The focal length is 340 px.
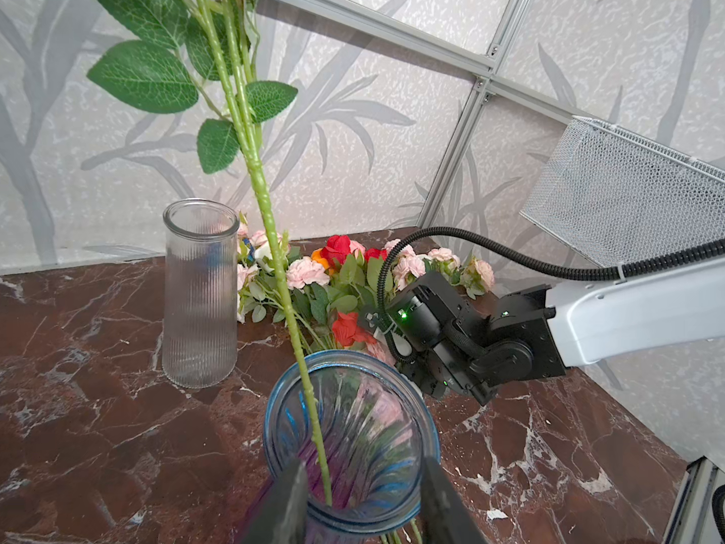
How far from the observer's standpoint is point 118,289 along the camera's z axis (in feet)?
1.601

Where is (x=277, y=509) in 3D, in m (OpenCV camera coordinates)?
(-0.018, 0.048, 0.072)

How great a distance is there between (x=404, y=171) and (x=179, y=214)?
0.610m

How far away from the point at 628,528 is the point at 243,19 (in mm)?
657

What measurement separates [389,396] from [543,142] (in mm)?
716

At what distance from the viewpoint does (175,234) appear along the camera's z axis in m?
0.312

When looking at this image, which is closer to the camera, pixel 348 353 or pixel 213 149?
pixel 213 149

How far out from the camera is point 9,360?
372 mm

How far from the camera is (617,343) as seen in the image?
0.268 metres

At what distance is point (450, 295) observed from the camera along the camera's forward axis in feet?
1.178

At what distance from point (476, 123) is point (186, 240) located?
75.8cm

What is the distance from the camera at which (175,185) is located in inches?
21.84

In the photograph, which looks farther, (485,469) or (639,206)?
(639,206)

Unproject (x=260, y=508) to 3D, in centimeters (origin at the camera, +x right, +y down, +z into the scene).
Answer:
(-2.2, 4.9, 7.3)

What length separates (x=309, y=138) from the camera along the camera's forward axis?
25.64 inches

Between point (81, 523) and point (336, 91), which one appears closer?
point (81, 523)

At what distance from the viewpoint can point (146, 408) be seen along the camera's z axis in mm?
376
